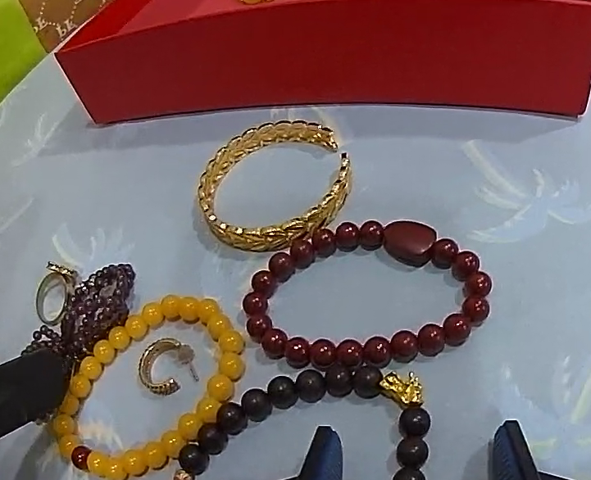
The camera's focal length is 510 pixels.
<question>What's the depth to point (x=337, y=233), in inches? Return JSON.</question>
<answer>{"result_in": 6.3}</answer>
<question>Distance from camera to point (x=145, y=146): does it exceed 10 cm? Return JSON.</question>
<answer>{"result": true}</answer>
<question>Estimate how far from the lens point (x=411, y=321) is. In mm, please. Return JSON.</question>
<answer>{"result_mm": 140}</answer>
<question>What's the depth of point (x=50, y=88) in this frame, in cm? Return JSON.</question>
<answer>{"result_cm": 32.1}</answer>
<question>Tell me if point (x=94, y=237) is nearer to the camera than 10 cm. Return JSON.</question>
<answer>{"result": false}</answer>
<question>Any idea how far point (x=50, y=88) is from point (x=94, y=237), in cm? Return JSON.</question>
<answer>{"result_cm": 18.4}</answer>
